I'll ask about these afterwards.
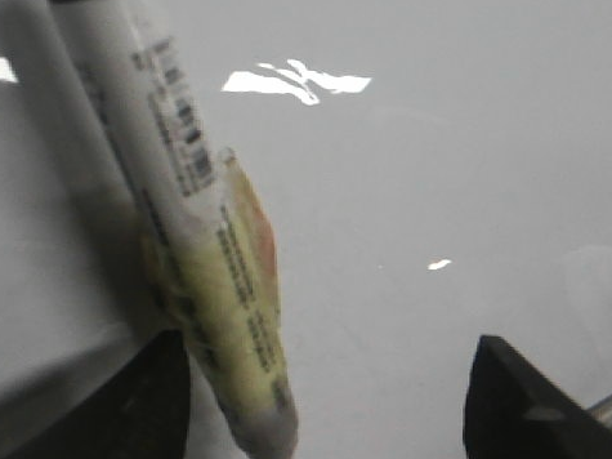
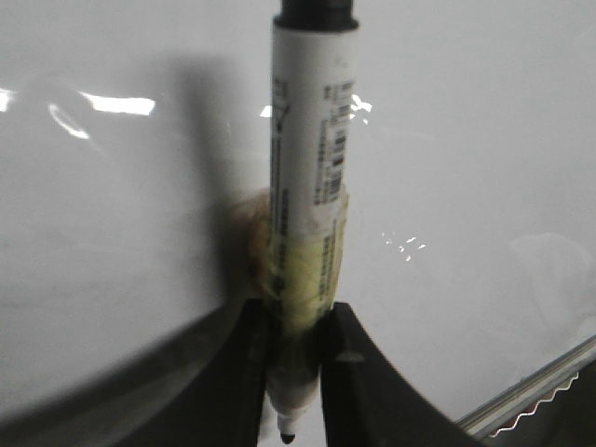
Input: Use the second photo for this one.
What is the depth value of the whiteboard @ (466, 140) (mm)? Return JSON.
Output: {"answer_mm": 167}
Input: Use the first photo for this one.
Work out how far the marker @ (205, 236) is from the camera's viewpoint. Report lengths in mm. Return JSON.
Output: {"answer_mm": 113}
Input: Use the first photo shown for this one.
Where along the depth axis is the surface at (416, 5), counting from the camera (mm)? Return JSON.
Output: {"answer_mm": 168}
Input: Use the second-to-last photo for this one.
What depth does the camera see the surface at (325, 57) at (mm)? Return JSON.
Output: {"answer_mm": 153}
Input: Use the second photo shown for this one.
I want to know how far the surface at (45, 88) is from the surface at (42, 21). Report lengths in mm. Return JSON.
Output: {"answer_mm": 12}
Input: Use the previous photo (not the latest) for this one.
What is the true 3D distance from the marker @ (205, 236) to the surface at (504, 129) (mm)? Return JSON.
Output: {"answer_mm": 134}
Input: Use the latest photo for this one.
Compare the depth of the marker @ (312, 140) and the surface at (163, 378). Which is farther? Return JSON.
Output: {"answer": "surface at (163, 378)"}
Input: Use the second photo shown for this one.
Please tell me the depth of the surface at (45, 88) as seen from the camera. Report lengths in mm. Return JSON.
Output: {"answer_mm": 85}
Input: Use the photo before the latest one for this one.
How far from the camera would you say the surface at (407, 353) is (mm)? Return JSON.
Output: {"answer_mm": 211}
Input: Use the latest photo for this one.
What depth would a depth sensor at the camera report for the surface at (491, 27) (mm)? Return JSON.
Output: {"answer_mm": 158}
